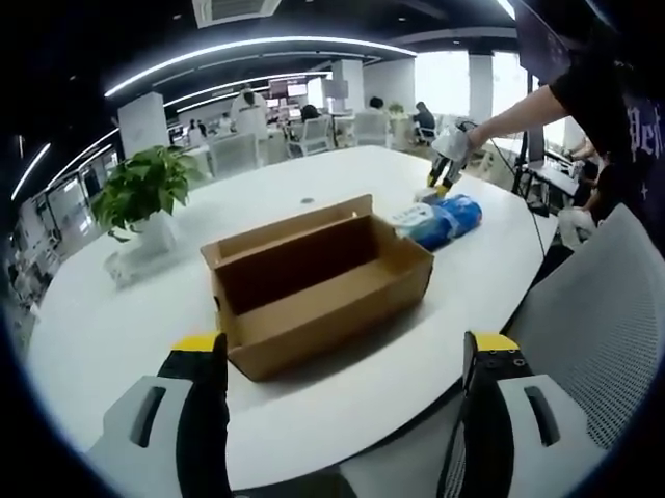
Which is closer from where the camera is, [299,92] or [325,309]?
[325,309]

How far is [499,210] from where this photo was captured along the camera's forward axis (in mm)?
569

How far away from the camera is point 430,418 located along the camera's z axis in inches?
7.32

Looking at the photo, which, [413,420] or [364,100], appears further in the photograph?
[364,100]

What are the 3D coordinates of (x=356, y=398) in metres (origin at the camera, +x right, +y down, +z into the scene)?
(0.018, 0.193, 0.218)

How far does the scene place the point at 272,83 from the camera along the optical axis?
2650 mm

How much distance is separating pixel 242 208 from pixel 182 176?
23.5 centimetres

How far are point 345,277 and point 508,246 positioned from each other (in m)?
0.403

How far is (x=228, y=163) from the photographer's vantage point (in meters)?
1.711

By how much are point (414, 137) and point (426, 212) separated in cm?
426.2

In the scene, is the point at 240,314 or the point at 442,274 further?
the point at 442,274

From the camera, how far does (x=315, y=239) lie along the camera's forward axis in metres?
0.358

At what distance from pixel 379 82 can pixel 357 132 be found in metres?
4.216

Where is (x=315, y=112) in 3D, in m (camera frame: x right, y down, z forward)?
(-0.353, -1.708, 2.557)

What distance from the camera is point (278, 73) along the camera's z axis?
4.895m

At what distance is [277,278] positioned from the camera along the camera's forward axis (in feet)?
1.147

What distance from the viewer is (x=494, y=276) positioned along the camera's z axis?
356 mm

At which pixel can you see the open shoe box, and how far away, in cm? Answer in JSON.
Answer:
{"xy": [317, 280], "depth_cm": 38.8}
